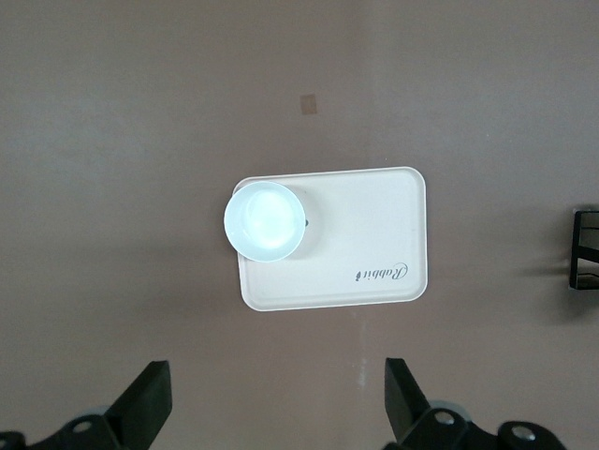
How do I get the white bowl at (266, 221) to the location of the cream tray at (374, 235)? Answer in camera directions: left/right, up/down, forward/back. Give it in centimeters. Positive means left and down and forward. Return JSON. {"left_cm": -17.5, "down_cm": 2.2, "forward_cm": 2.1}
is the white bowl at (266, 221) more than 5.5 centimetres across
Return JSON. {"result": true}
